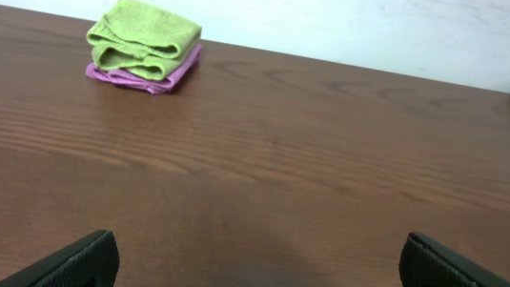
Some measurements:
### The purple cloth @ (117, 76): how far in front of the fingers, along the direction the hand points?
0.329 meters

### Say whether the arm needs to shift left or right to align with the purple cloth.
left

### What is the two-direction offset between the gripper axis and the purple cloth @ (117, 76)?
left 0.184 meters, then down 0.034 meters

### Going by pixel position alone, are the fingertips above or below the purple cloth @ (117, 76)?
below

